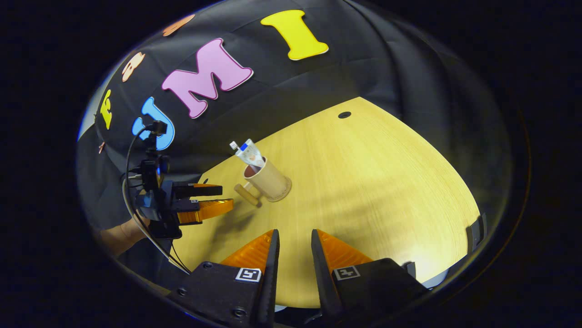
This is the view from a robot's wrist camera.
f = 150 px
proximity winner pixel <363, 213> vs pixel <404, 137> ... pixel <363, 213>
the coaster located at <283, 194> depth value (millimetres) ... 385
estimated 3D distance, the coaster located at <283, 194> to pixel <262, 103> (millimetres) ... 455
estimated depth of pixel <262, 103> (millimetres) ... 571
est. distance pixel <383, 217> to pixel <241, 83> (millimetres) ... 668
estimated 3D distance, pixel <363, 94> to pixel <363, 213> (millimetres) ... 630
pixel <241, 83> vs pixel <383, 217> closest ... pixel <383, 217>
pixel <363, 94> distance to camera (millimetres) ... 560
